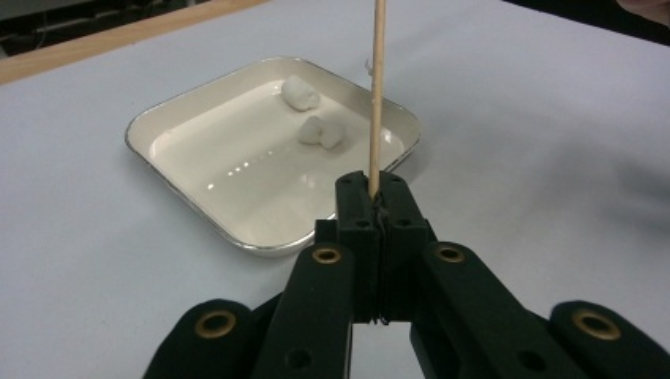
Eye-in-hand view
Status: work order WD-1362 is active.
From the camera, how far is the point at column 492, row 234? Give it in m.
0.195
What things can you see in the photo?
Gripper, wooden stick, tray, white lumps, table
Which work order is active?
The active work order is WD-1362.
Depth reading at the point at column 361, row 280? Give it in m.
0.079
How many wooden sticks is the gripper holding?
The gripper is holding one wooden stick.
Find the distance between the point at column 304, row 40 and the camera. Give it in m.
0.349
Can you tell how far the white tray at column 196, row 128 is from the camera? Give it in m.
0.245
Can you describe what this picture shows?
A black gripper holds a thin wooden stick upright near a shallow off-white tray with soft white pieces in it, on a pale surface.
